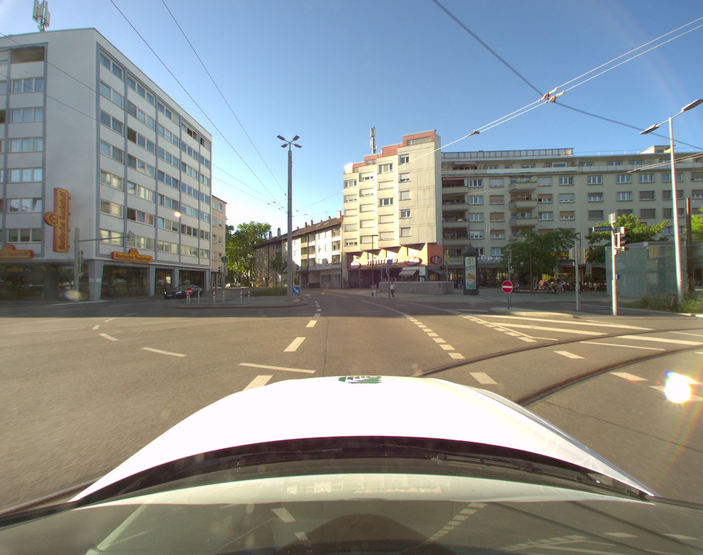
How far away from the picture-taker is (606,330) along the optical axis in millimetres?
8262

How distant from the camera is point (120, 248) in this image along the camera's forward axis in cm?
2666

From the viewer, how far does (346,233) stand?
1967 inches

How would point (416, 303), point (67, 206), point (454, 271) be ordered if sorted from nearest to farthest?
point (416, 303) → point (67, 206) → point (454, 271)

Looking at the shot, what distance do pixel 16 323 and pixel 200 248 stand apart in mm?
29707

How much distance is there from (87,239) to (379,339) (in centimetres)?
3077

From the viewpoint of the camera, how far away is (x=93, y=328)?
9.33 meters

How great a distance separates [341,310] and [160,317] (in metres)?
9.44

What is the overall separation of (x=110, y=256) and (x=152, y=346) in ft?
89.3

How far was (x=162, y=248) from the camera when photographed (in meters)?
32.2

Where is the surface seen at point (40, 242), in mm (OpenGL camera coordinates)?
(-32529, 3349, -27089)

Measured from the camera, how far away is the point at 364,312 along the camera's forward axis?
1461 centimetres

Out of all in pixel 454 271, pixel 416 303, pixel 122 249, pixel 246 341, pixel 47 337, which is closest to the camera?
pixel 246 341

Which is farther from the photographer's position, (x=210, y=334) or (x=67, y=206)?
(x=67, y=206)

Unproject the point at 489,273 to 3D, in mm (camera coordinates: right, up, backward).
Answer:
(23411, 363, -46404)

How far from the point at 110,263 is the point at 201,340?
91.7 feet

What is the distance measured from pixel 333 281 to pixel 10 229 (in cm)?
4065

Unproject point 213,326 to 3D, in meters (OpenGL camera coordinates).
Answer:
(-5.01, -1.74, -9.25)

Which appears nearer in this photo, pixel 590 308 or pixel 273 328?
pixel 273 328

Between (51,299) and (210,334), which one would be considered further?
(51,299)

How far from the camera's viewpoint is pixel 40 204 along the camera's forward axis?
27.0 metres

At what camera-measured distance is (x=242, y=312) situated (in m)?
15.4

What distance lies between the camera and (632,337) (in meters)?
7.23
